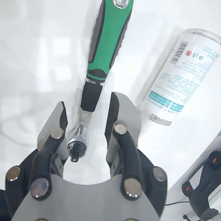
> 2 centimetres of clearance, enough for the white printed label located at (184,74)? Write 1 for yes and 0 for no.
0
> How long is the white printed label located at (184,74), as best you can tell (centimeters)? Say it as you would aloud.
Ten centimetres.
> please estimate depth for the white printed label located at (184,74)
Measure in centimeters. Say it as you would aloud.
Eleven centimetres.
